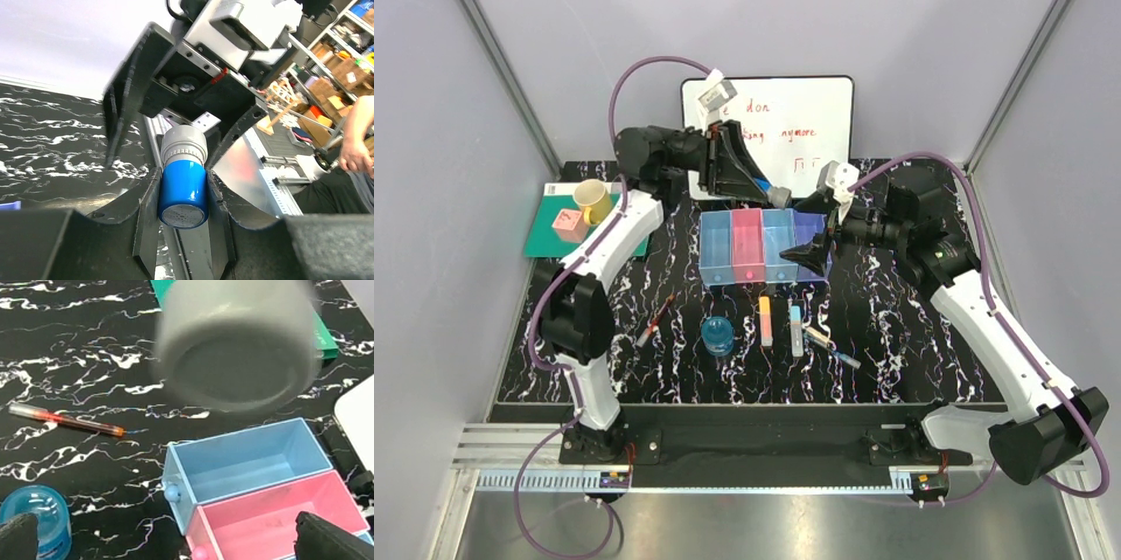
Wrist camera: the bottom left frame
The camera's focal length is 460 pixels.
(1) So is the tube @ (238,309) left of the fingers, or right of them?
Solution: Right.
